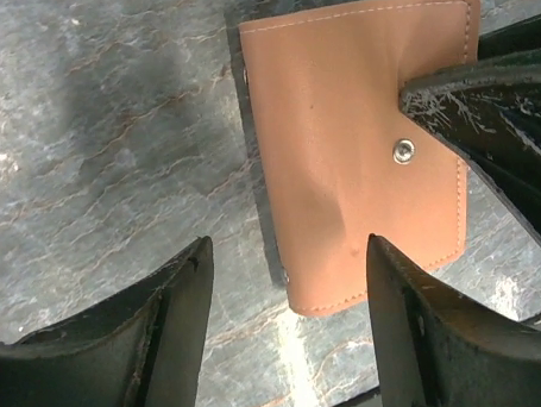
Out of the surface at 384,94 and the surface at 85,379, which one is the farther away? Looks like the surface at 384,94.
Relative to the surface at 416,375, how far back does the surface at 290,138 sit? Close to 0.059 m.
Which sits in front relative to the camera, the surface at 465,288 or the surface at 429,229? The surface at 429,229 is closer to the camera.
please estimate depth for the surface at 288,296 The camera is 0.178 m from the surface at 288,296.
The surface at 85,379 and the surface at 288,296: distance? Roughly 0.119 m.
